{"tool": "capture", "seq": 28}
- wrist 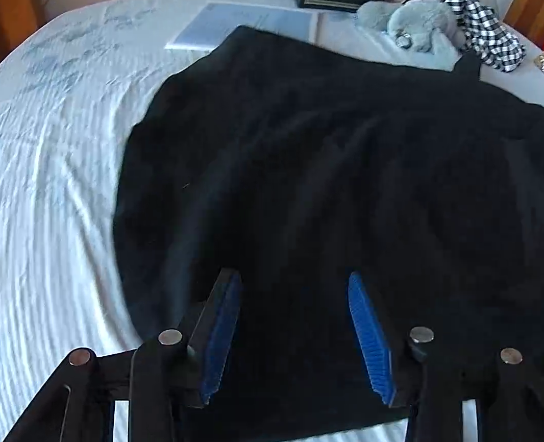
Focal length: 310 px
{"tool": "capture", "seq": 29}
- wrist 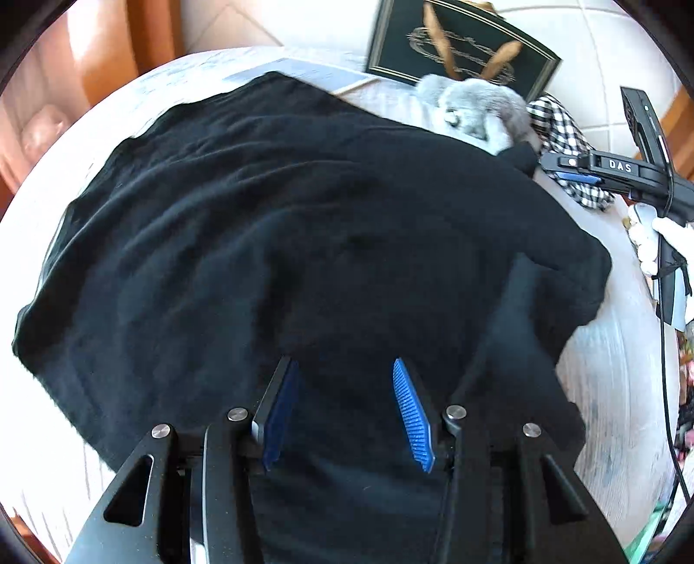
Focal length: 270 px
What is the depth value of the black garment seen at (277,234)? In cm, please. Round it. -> Roughly 17 cm.
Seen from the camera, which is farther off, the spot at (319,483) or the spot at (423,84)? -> It would be the spot at (423,84).
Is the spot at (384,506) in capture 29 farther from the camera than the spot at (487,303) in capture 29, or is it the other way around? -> That's the spot at (487,303) in capture 29.
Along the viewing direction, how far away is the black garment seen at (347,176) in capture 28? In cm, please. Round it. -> It's roughly 27 cm from the lens.
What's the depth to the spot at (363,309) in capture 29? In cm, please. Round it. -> It's roughly 16 cm from the lens.
